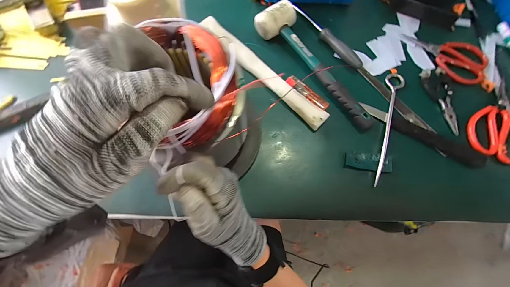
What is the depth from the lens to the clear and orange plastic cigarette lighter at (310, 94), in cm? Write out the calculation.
Edges: (288, 77), (327, 108)
Real span parallel to the image plane ≈ 8.9 cm
Span in pixels = √((327 - 288)² + (108 - 77)²) = 50 px
Focal length ≈ 220 px
Depth = focal length × real span / span in pixels = 220 × 8.9 / 50 = 39.2 cm
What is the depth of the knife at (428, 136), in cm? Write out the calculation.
Edges: (359, 104), (485, 164)
Real span parallel to the image plane ≈ 24.0 cm
Span in pixels = √((485 - 359)² + (164 - 104)²) = 140 px
Depth = focal length × real span / span in pixels = 220 × 24.0 / 140 = 37.7 cm
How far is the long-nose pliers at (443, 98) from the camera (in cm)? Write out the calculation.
Edges: (420, 72), (459, 133)
Real span parallel to the image plane ≈ 13.0 cm
Span in pixels = √((459 - 420)² + (133 - 72)²) = 72 px
Depth = focal length × real span / span in pixels = 220 × 13.0 / 72 = 39.7 cm
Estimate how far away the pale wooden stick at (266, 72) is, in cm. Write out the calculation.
Edges: (205, 18), (323, 123)
Real span parallel to the image plane ≈ 28.9 cm
Span in pixels = √((323 - 205)² + (123 - 18)²) = 158 px
Depth = focal length × real span / span in pixels = 220 × 28.9 / 158 = 40.2 cm
